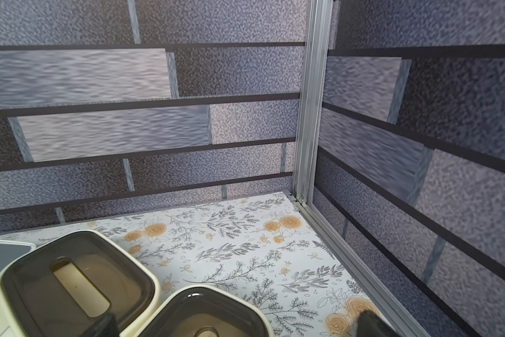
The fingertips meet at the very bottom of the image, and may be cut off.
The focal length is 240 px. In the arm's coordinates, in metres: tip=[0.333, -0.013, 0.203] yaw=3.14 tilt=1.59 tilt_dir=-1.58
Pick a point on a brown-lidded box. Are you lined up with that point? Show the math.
Brown-lidded box: pixel (215, 317)
Spot straight below the gripper: below the picture
Error right in the picture ≈ -0.024 m
Error up in the picture ≈ 0.096 m
Picture right, in the arm's axes = (cos(yaw), sin(yaw)) = (cos(3.14), sin(3.14)) = (-1.000, 0.002)
Picture up, in the arm's axes = (-sin(yaw), cos(yaw)) = (-0.002, -1.000)
Move = error right × picture right + error up × picture up = -0.024 × (-1.000, 0.002) + 0.096 × (-0.002, -1.000) = (0.024, -0.096) m
New position = tip + move = (0.333, -0.013) + (0.024, -0.096) = (0.357, -0.109) m
Distance to move = √(0.024² + (-0.096)²) = 0.099 m
Lined up (within 0.02 m)? 0.099 ≥ 0.02, so no
